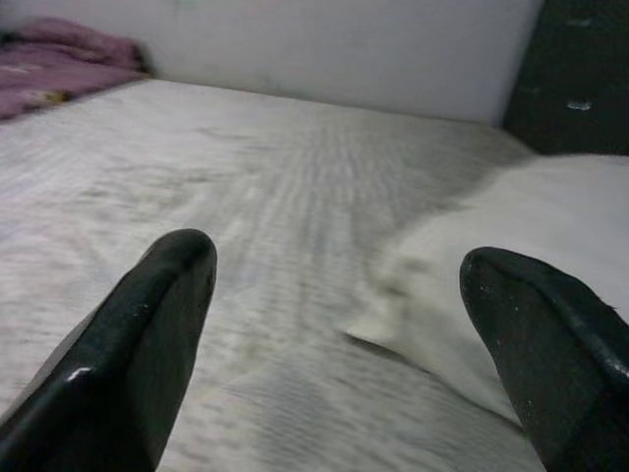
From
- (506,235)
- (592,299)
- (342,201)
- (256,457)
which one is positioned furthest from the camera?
(342,201)

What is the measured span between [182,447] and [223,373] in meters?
0.07

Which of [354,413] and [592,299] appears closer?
[592,299]

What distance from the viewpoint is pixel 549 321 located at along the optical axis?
6.9cm

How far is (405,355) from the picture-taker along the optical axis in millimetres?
382

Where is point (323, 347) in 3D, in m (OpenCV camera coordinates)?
(0.007, 0.108, 0.380)

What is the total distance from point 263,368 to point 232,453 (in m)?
0.08

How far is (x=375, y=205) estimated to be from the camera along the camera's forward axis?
69.3cm

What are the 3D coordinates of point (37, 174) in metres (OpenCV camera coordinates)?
(-0.446, -0.097, 0.636)

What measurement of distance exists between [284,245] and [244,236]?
0.187 feet

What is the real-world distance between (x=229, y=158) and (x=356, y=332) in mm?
521

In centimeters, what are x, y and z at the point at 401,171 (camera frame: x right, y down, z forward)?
(18.5, -13.7, 86.0)

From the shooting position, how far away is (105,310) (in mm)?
66

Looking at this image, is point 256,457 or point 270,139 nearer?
point 256,457

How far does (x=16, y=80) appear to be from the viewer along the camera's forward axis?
1.01 meters

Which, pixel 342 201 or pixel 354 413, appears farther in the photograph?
pixel 342 201

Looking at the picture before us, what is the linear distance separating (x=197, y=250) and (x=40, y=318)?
1.210ft

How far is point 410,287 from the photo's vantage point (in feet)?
1.21

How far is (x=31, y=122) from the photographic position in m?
0.85

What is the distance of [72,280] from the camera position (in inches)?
16.58

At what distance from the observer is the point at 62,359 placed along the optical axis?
58 millimetres

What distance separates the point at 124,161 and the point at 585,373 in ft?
2.57

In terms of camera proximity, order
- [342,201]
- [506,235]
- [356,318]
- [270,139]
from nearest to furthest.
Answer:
[506,235] < [356,318] < [342,201] < [270,139]
